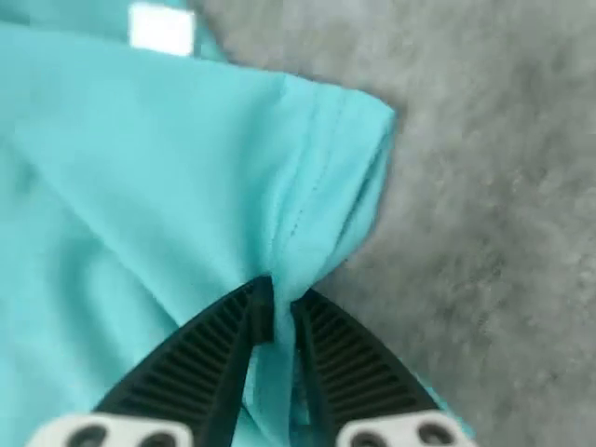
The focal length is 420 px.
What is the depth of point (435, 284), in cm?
13.2
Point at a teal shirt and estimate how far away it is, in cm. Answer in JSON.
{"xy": [169, 178], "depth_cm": 11.7}
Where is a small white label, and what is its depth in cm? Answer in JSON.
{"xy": [160, 28], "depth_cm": 11.0}
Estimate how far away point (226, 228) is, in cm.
12.0
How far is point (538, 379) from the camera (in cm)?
14.2
